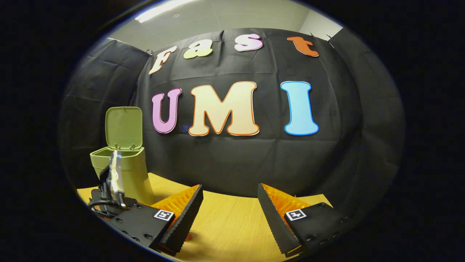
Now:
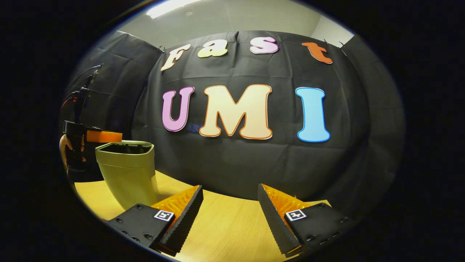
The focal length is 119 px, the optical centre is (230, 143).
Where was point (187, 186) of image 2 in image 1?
[182, 186]
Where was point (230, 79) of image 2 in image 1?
[215, 78]
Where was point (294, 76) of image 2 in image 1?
[279, 71]
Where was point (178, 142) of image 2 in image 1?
[169, 143]
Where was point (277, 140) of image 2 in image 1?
[264, 135]
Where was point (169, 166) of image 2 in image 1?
[162, 167]
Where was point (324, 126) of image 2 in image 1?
[312, 118]
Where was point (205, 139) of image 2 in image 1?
[195, 138]
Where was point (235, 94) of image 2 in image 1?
[221, 93]
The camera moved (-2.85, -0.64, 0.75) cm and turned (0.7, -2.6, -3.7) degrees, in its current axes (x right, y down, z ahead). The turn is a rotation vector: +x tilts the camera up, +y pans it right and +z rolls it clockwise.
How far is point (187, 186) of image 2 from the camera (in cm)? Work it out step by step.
Match in image 1: (182, 186)
Lens distortion: too large to triangulate
Estimated depth ≈ 59.8 cm
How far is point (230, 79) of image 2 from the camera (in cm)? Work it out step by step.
Match in image 1: (215, 78)
Lens distortion: too large to triangulate
Estimated depth ≈ 54.4 cm
